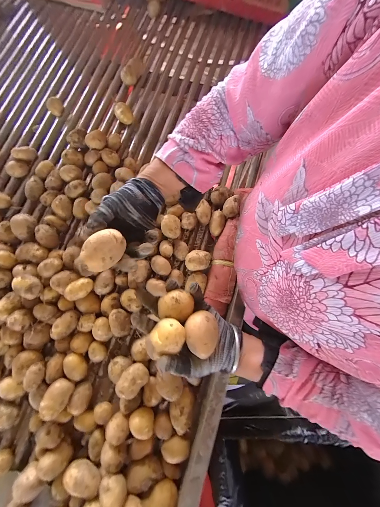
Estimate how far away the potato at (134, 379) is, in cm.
34.8
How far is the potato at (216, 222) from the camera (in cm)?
43.5
